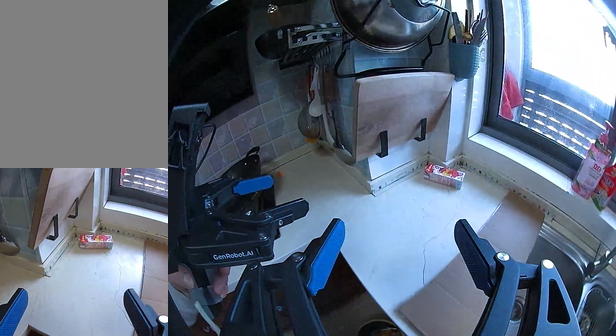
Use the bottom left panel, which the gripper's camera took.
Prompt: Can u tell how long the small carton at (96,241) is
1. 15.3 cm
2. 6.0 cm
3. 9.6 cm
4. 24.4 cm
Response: 1

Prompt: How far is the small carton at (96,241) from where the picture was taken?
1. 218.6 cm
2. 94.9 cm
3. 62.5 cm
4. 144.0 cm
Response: 3

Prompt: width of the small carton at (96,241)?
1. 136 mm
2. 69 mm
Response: 2

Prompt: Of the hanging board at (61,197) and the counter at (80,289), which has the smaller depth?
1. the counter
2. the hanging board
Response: 2

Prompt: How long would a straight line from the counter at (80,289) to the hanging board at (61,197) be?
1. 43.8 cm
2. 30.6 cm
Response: 2

